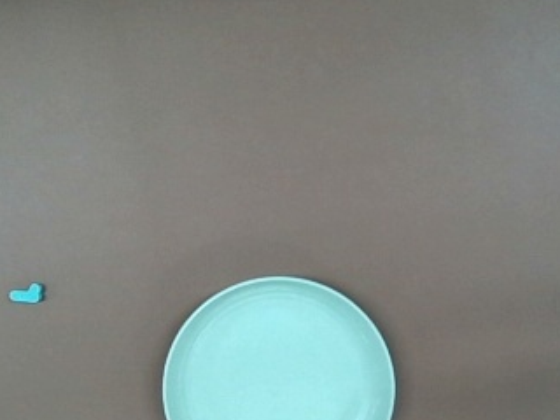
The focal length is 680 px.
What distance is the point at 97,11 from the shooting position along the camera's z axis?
0.588 meters

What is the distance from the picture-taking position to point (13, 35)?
58.7cm

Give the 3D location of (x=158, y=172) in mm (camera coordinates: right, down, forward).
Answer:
(-104, -31, 588)

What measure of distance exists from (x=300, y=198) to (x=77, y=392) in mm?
261

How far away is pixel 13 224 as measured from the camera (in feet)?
1.923

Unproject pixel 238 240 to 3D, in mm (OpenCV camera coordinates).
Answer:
(-36, 28, 588)

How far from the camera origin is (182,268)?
1.928 ft

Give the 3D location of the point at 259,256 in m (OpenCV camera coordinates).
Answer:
(-0.018, 0.041, 0.588)

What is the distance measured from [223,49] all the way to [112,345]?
0.889 ft

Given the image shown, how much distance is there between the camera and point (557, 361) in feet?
1.933

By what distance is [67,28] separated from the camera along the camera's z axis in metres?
0.587

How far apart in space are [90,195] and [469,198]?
0.327 metres

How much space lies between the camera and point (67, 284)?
0.586 metres

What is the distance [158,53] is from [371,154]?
199 millimetres

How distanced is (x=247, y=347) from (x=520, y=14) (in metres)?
0.365

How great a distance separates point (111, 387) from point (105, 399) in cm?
1.2

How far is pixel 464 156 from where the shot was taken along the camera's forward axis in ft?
1.935

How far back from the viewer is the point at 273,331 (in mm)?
582
